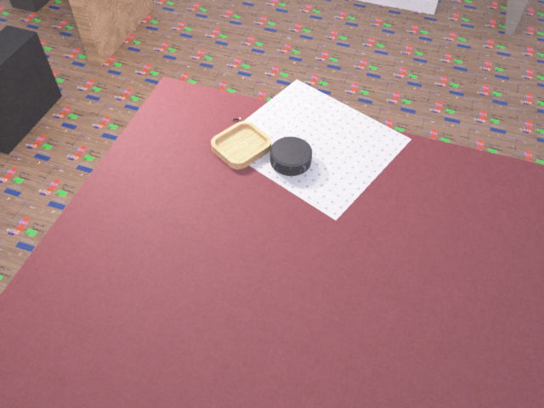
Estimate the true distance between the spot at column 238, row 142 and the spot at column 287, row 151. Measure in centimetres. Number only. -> 12
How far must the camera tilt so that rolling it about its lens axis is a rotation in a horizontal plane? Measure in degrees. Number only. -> 38
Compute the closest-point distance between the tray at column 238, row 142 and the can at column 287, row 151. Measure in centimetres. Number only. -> 1
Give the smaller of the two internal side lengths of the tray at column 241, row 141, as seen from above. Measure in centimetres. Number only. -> 8
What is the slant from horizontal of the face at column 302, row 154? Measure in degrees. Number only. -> 0
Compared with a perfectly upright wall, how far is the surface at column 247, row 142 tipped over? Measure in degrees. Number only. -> 90
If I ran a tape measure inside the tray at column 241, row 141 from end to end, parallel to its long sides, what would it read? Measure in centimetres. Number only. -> 9
